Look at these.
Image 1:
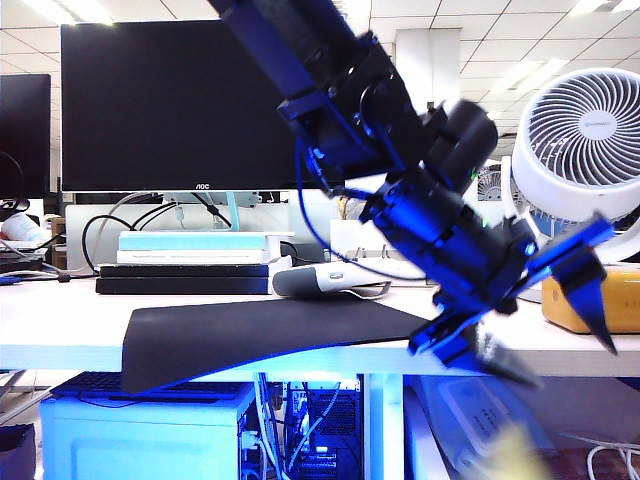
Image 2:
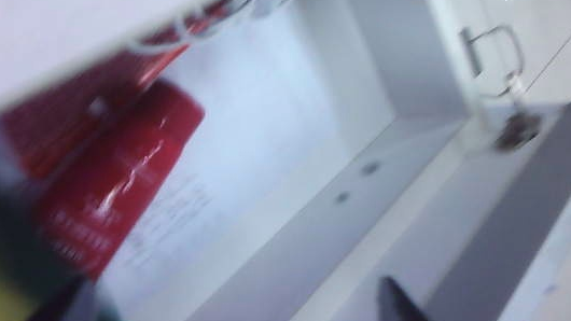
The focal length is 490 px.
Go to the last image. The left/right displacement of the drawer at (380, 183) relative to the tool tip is 7.1 cm right.
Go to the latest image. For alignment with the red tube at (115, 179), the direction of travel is left.
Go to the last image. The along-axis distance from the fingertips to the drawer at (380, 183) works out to 18.3 cm.
